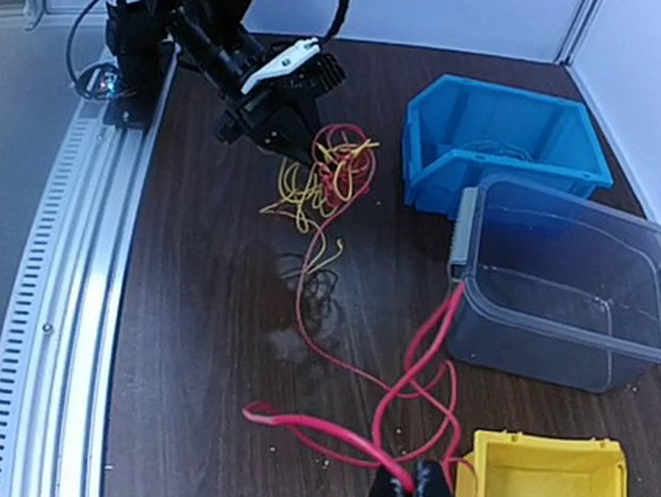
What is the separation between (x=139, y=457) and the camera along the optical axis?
1.444ft

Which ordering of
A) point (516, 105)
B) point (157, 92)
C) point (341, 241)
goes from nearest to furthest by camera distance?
point (341, 241) → point (516, 105) → point (157, 92)

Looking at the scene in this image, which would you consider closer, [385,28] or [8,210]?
[8,210]

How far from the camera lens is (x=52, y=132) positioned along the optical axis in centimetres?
64.8

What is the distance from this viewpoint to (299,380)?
1.658 feet

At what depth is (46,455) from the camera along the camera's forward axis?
0.424 m

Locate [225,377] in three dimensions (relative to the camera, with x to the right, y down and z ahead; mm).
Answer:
(-102, 124, 497)

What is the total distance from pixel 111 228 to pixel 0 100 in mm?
325

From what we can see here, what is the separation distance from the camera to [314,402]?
1.620ft

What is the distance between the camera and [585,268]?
1.859 feet

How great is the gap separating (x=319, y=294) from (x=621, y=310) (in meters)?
0.350

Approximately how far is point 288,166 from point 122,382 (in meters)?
0.331

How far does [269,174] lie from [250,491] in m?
0.375

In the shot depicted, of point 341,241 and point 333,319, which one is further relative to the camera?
point 341,241

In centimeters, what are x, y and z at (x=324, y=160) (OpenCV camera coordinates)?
(-0.6, -7.9, 47.4)

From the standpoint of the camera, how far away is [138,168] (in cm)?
63.2

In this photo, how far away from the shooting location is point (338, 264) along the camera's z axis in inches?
23.16

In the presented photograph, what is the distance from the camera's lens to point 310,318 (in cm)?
54.6

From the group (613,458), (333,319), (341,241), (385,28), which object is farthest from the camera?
(385,28)

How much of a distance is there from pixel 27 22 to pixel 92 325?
0.629 metres

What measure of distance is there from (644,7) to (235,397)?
2.751ft

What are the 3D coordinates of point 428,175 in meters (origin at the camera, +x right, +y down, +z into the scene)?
(0.110, -0.081, 0.582)

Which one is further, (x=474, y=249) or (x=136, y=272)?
(x=136, y=272)
